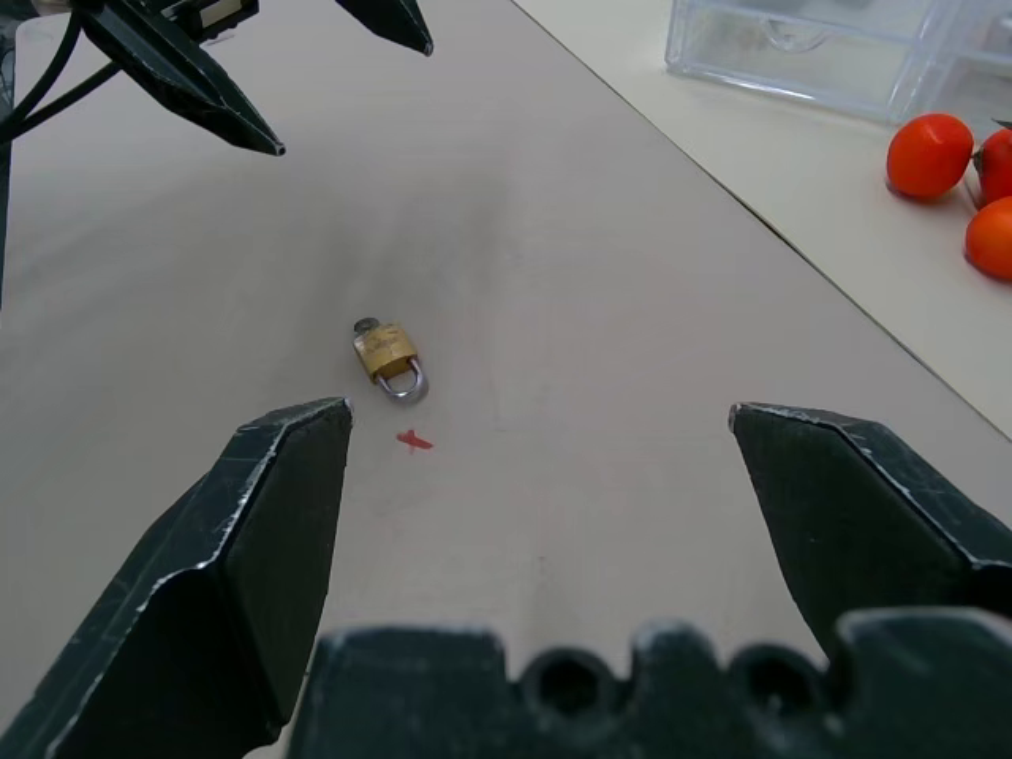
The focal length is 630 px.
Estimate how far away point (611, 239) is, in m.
0.33
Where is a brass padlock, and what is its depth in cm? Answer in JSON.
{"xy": [388, 354], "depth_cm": 27.0}
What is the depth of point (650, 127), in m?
0.39
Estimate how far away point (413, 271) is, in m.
0.32
